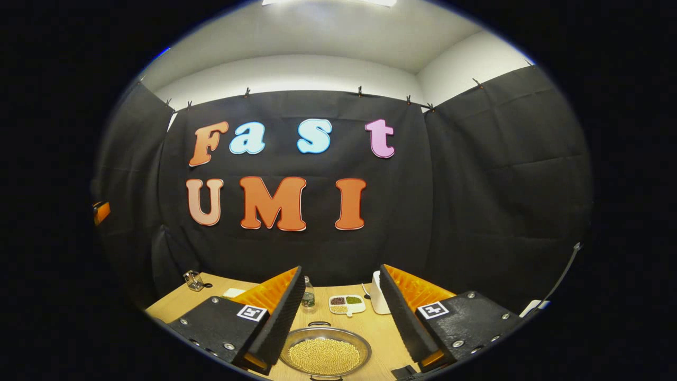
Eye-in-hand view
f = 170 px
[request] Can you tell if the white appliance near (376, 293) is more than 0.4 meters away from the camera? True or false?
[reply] true
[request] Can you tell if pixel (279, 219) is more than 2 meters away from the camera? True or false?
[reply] false
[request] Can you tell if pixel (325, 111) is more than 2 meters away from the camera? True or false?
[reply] false
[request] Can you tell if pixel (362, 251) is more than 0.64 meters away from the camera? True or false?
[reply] true
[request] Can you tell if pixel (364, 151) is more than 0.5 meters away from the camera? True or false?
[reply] true
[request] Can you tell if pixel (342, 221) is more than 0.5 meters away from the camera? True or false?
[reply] true
